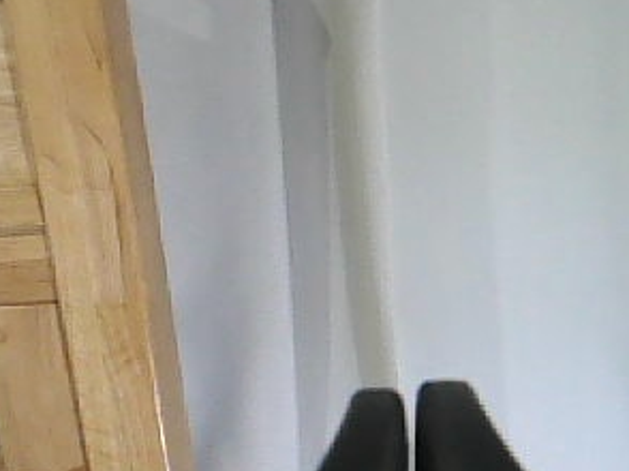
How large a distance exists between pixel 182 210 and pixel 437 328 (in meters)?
0.23

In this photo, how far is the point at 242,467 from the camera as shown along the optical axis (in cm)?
91.3

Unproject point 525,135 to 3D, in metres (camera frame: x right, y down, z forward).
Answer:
(0.164, -0.077, 0.813)

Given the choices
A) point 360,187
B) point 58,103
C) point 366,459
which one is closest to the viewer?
point 366,459

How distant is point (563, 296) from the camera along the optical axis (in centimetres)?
83.5

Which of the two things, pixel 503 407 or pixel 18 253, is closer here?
pixel 18 253

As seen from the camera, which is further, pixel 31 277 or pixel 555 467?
pixel 555 467

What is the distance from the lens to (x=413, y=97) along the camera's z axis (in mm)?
774

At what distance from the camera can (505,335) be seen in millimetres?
853

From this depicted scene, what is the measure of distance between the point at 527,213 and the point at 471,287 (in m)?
0.07

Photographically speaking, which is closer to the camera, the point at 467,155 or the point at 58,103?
the point at 58,103

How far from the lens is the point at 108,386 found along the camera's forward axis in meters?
0.78

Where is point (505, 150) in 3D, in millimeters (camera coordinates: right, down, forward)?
(150, -66, 820)

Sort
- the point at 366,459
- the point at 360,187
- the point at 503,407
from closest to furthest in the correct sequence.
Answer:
the point at 366,459, the point at 360,187, the point at 503,407

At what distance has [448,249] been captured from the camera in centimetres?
81.9

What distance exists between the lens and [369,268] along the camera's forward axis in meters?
0.80

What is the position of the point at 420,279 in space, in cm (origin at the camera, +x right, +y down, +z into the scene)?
(8.1, 3.4, 80.6)

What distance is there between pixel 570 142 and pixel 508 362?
18.8 cm

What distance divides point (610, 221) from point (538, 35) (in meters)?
0.16

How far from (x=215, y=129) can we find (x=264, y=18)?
99 mm

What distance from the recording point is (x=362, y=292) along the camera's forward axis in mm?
814

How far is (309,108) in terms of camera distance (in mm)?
844

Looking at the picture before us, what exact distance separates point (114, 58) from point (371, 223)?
0.22 meters
